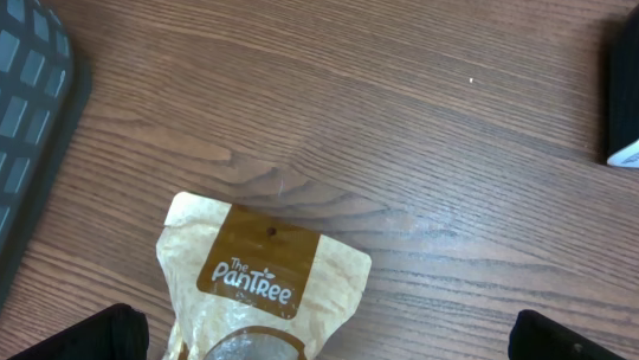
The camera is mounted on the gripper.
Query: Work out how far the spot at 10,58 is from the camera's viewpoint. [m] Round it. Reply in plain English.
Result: About 0.23 meters from the camera.
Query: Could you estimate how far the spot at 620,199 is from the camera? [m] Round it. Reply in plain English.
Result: Its depth is about 0.29 meters.
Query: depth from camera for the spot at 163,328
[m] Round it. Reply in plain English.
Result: That's 0.29 meters.
